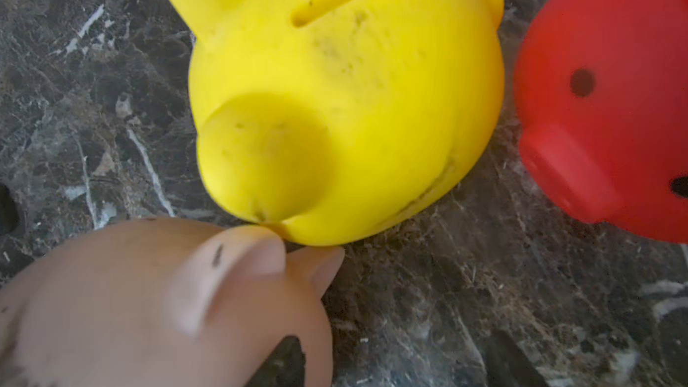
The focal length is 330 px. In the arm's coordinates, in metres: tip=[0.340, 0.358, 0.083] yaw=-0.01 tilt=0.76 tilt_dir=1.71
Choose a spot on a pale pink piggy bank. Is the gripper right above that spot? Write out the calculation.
Pale pink piggy bank: pixel (105, 357)
Where the gripper would land: (414, 320)
Gap right in the image ≈ -0.069 m
Gap up in the image ≈ 0.001 m
Image right, in the arm's axes = (cos(yaw), sin(yaw)) = (cos(-0.01), sin(-0.01)) = (1.000, -0.010)
Image up, in the arm's axes = (-sin(yaw), cos(yaw)) = (0.010, 1.000)
Move = gap right × image right + gap up × image up = -0.069 × (1.000, -0.010) + 0.001 × (0.010, 1.000) = (-0.069, 0.002) m
Target = tip + move = (0.340, 0.358) + (-0.069, 0.002) = (0.271, 0.360) m
Distance to move = √((-0.069)² + 0.002²) = 0.069 m
Lined up (within 0.02 m)? 0.069 ≥ 0.02, so no
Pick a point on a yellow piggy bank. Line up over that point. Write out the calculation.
Yellow piggy bank: pixel (347, 65)
Where the gripper would land: (414, 320)
Gap right in the image ≈ -0.009 m
Gap up in the image ≈ 0.068 m
Image right, in the arm's axes = (cos(yaw), sin(yaw)) = (cos(-0.01), sin(-0.01)) = (1.000, -0.010)
Image up, in the arm's axes = (-sin(yaw), cos(yaw)) = (0.010, 1.000)
Move = gap right × image right + gap up × image up = -0.009 × (1.000, -0.010) + 0.068 × (0.010, 1.000) = (-0.008, 0.068) m
Target = tip + move = (0.340, 0.358) + (-0.008, 0.068) = (0.332, 0.426) m
Distance to move = √((-0.008)² + 0.068²) = 0.068 m
Lined up already (within 0.02 m)? 0.068 ≥ 0.02, so no
